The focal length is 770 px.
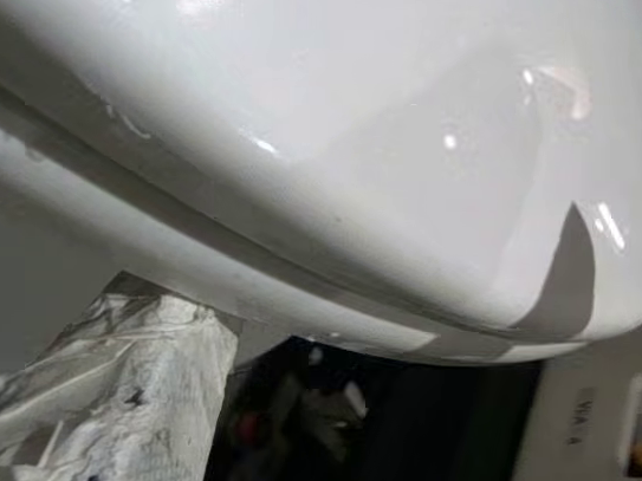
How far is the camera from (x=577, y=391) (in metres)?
0.375

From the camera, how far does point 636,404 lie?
0.353 meters

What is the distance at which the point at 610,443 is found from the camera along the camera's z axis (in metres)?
0.342

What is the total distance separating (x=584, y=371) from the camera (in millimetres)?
381

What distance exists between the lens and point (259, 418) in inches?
19.02
